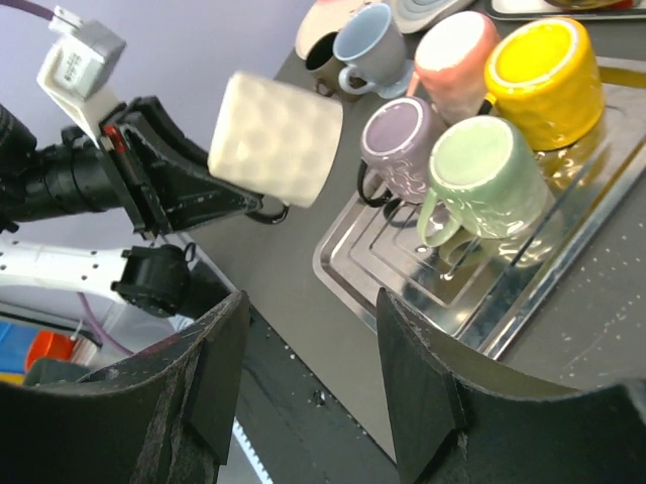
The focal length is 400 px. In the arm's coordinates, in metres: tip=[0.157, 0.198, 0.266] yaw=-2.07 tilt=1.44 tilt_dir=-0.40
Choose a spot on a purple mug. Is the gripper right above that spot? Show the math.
Purple mug: pixel (400, 135)
Spot straight below the gripper: (503, 396)
Offset right in the picture ≈ -0.021 m
Offset up in the picture ≈ 0.237 m
Picture right, in the arm's axes = (cos(yaw), sin(yaw)) = (cos(-2.07), sin(-2.07)) = (-0.479, -0.878)
Picture up, in the arm's axes = (-sin(yaw), cos(yaw)) = (0.878, -0.479)
Move = offset right × picture right + offset up × picture up = -0.021 × (-0.479, -0.878) + 0.237 × (0.878, -0.479) = (0.218, -0.095) m
Target = tip + move = (0.157, 0.198) + (0.218, -0.095) = (0.375, 0.103) m
Distance to move = √(0.218² + (-0.095)²) = 0.238 m
Lined up (within 0.02 m)? 0.238 ≥ 0.02, so no
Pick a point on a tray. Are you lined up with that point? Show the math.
Tray: pixel (474, 289)
Spot straight below the gripper: (503, 396)
Offset right in the picture ≈ -0.004 m
Offset up in the picture ≈ 0.097 m
Picture right, in the arm's axes = (cos(yaw), sin(yaw)) = (cos(-2.07), sin(-2.07)) = (-0.479, -0.878)
Picture up, in the arm's axes = (-sin(yaw), cos(yaw)) = (0.878, -0.479)
Move = offset right × picture right + offset up × picture up = -0.004 × (-0.479, -0.878) + 0.097 × (0.878, -0.479) = (0.087, -0.043) m
Target = tip + move = (0.157, 0.198) + (0.087, -0.043) = (0.244, 0.155) m
Distance to move = √(0.087² + (-0.043)²) = 0.097 m
Lined up (within 0.02 m)? 0.097 ≥ 0.02, so no
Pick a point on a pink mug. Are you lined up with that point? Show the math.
Pink mug: pixel (451, 54)
Spot straight below the gripper: (503, 396)
Offset right in the picture ≈ 0.046 m, after correcting for the viewing angle (in raw pixels, the point is left of the landing spot)
Offset up in the picture ≈ 0.303 m
Picture right, in the arm's axes = (cos(yaw), sin(yaw)) = (cos(-2.07), sin(-2.07)) = (-0.479, -0.878)
Picture up, in the arm's axes = (-sin(yaw), cos(yaw)) = (0.878, -0.479)
Move = offset right × picture right + offset up × picture up = 0.046 × (-0.479, -0.878) + 0.303 × (0.878, -0.479) = (0.244, -0.186) m
Target = tip + move = (0.157, 0.198) + (0.244, -0.186) = (0.401, 0.012) m
Distance to move = √(0.244² + (-0.186)²) = 0.307 m
Lined up (within 0.02 m)? 0.307 ≥ 0.02, so no
